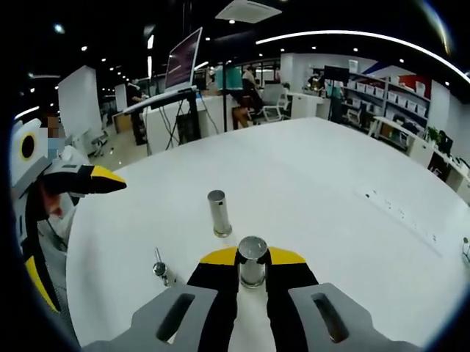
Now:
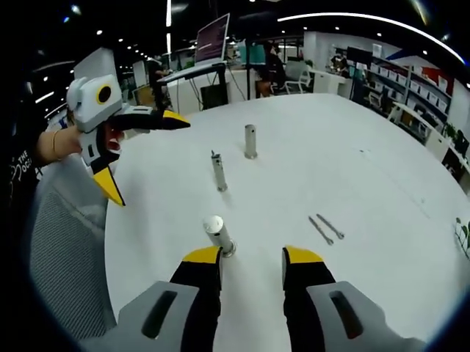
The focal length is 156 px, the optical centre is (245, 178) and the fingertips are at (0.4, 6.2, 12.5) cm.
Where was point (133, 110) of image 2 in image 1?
[62, 167]
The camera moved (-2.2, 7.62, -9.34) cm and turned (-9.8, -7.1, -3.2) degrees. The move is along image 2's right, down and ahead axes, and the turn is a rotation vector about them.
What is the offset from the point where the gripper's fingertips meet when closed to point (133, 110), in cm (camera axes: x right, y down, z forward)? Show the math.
Same point in image 1: (62, 167)
Lens distortion: too large to triangulate
Depth by eye ≈ 18.0 cm
Right of the camera ≈ -17.7 cm
Down from the camera ≈ -10.8 cm
From the fingertips = (right, down, depth) − fingertips = (-17.7, -10.8, 18.0) − (0.4, 6.2, 12.5) = (-18.1, -17.0, 5.5) cm
Would closing now pinch that exact spot? no
